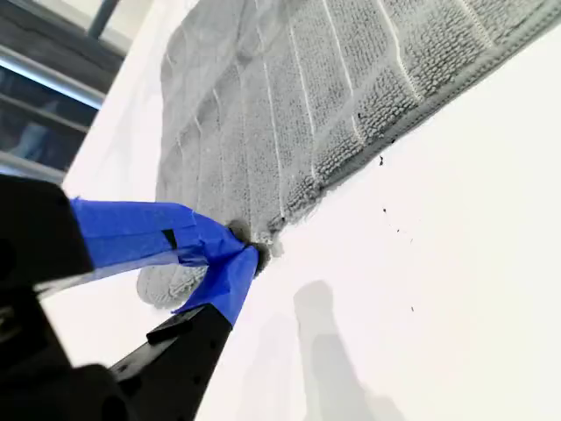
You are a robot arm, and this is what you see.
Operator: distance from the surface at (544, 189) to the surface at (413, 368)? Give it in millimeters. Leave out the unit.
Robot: 61
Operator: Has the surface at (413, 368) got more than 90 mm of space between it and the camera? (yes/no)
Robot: yes
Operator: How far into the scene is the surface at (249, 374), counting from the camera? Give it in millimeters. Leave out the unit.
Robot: 169
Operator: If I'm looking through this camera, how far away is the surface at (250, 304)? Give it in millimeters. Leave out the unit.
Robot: 184
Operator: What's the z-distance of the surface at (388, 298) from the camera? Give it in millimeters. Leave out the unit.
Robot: 130
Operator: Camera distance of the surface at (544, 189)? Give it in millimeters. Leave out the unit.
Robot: 105
